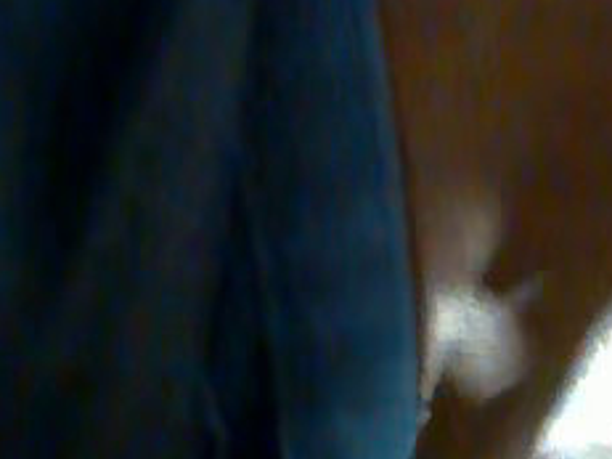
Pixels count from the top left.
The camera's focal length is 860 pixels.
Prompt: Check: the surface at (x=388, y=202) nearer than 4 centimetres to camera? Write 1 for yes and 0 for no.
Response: 0

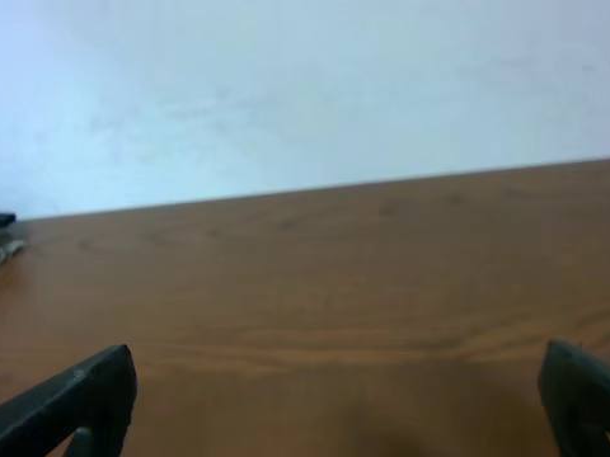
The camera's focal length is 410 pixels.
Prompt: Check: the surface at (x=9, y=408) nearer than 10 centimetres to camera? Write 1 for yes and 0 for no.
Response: 1

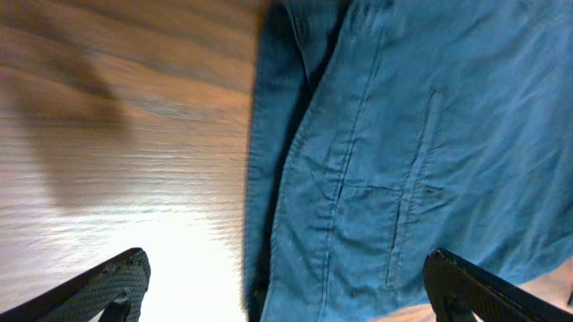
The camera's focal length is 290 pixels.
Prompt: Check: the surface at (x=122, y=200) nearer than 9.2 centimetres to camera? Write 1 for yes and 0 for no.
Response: 0

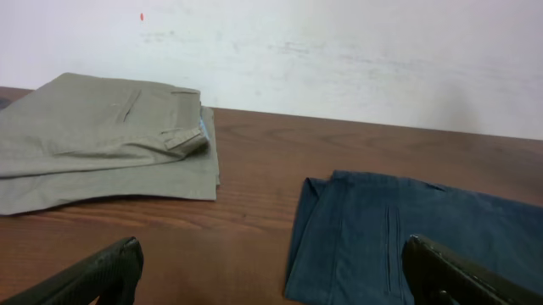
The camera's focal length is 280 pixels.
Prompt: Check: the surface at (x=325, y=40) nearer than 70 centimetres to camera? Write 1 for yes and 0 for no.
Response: 1

